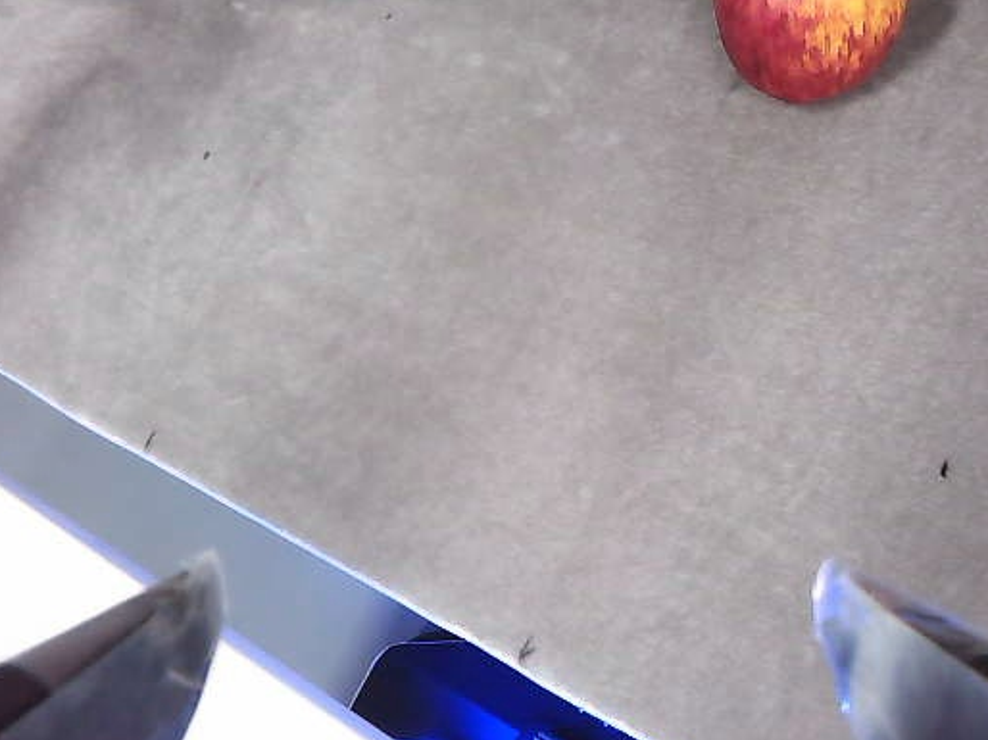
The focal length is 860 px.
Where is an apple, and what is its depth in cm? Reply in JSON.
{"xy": [814, 24], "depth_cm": 30.8}
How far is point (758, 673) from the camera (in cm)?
30.2
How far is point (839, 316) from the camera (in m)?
0.328
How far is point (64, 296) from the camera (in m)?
0.474
